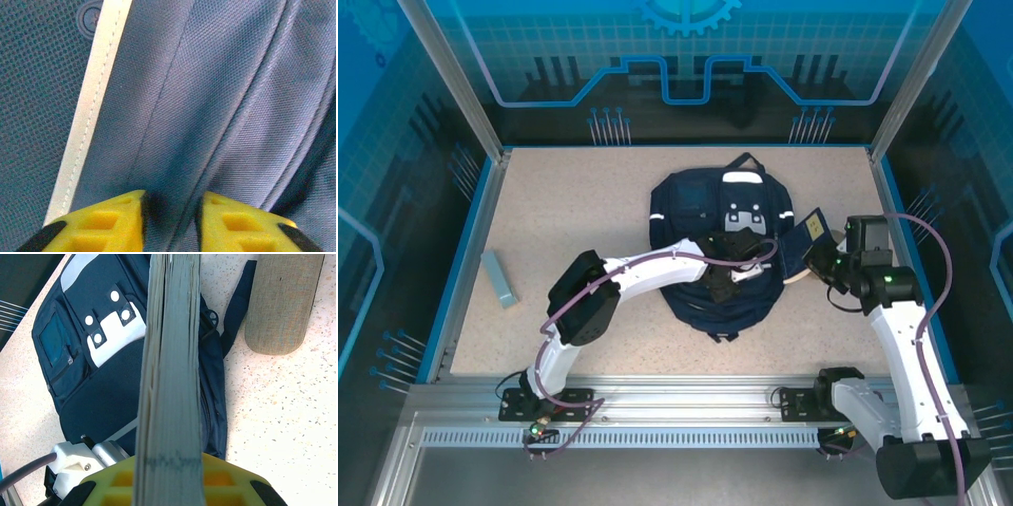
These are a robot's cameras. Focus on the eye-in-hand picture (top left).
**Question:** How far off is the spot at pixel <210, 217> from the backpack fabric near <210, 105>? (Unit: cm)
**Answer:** It comes to 4.0 centimeters.

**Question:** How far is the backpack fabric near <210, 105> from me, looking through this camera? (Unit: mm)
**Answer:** Around 78 millimeters.

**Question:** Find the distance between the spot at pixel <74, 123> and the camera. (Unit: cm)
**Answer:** About 9.0 centimeters from the camera.

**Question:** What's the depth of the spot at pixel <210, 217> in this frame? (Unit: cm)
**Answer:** Depth: 6.6 centimeters.

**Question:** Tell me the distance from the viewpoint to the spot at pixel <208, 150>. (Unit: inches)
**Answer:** About 3.0 inches.

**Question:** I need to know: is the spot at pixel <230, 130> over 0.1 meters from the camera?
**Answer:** no

